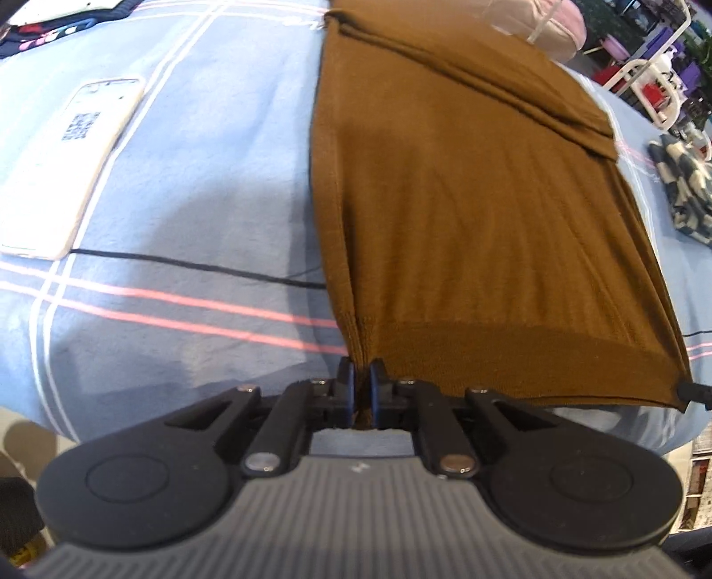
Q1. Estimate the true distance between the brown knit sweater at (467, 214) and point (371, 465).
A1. ~194 millimeters

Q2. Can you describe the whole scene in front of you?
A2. A brown knit garment is spread out on a blue cloth with white, pink and dark lines, and my black gripper is at its near edge. A white phone-like object with a square code lies to the left, and some folded dark fabric is in the top left corner. On the right there is a checkered cloth, with a clutter of colourful things in the background.

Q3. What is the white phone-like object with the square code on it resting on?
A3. It is resting on the blue cloth with white and pink lines.

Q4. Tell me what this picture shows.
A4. It shows a black gripper at the edge of a brown knit garment laid out on a blue, lined cloth.

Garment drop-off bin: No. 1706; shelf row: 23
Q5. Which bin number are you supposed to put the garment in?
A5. Bin No. 1706

